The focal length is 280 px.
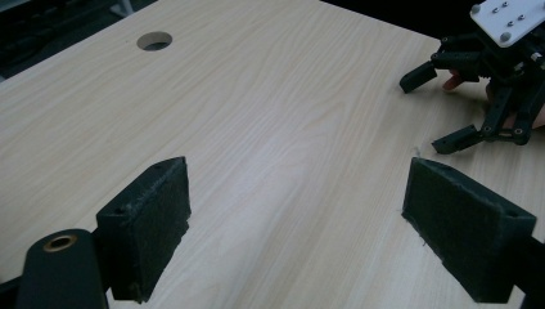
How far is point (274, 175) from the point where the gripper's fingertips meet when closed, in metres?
0.161

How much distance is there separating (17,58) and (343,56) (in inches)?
68.51

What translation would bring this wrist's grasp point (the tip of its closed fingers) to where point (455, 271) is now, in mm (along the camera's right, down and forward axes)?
(40, 24, -39)

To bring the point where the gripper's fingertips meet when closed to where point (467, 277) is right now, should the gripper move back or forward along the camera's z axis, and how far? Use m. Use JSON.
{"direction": "back", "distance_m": 0.042}

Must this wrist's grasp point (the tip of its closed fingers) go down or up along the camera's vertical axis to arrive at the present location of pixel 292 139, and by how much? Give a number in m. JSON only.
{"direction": "up", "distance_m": 0.024}

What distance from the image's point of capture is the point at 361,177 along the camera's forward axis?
0.907ft

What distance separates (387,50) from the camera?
40.5 centimetres

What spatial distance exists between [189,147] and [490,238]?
10.45 inches

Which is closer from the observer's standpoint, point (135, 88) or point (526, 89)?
point (526, 89)

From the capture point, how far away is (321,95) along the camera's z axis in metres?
0.343

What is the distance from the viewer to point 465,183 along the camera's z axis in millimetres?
74

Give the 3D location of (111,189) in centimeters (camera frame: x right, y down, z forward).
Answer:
(-15.1, 3.3, 25.9)

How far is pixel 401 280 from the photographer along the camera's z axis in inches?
8.72

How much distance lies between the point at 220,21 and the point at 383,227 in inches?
14.93

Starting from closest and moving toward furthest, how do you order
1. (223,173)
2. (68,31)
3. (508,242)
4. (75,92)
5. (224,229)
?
1. (508,242)
2. (224,229)
3. (223,173)
4. (75,92)
5. (68,31)

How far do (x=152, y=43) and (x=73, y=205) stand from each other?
0.277 meters

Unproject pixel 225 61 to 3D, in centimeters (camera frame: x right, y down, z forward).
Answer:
(-6.4, -12.7, 37.9)

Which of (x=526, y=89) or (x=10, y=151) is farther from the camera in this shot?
(x=10, y=151)

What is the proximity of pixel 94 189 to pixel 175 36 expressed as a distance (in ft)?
0.846

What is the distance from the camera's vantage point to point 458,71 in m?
0.320

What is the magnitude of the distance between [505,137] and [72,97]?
0.463 metres

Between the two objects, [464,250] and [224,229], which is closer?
[464,250]

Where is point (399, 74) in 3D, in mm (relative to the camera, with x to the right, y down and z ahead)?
(170, -109, 375)

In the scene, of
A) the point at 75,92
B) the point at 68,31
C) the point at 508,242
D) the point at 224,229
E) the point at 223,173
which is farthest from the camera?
the point at 68,31

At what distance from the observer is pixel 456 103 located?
34.5 centimetres

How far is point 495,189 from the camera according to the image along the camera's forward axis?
0.273 metres

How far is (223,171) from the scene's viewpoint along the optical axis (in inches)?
10.79
